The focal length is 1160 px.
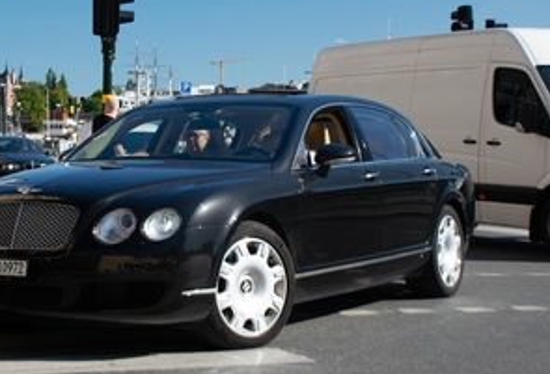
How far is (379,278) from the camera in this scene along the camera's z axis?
332 inches

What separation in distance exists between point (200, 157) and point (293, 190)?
27.0 inches

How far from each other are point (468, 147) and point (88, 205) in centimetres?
927

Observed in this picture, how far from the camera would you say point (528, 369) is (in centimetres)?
667

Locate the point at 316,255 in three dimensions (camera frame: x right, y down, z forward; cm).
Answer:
(26, 44, 753)

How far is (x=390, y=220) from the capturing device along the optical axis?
8.56m

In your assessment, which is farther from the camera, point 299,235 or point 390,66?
point 390,66

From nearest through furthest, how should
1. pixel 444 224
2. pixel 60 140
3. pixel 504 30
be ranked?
pixel 444 224 < pixel 504 30 < pixel 60 140

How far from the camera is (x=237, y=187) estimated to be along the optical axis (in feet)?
22.5

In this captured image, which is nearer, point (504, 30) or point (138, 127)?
point (138, 127)

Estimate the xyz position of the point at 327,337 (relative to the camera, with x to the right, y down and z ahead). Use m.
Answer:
(0.33, 0.96, 7.48)

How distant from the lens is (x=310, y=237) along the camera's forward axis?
746cm

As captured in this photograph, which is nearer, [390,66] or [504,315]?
[504,315]

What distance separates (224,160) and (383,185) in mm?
1527

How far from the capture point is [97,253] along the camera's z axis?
6245mm

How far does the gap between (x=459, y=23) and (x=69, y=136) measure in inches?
2105

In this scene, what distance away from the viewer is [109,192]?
6.45 meters

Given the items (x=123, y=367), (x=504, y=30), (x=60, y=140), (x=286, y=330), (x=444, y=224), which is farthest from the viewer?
(x=60, y=140)

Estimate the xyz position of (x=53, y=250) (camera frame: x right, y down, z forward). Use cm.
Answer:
(-122, 35, 632)

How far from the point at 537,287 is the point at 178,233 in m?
5.21

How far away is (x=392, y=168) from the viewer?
28.6ft

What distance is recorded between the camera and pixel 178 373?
617 cm

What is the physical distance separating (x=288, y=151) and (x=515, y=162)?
725 cm
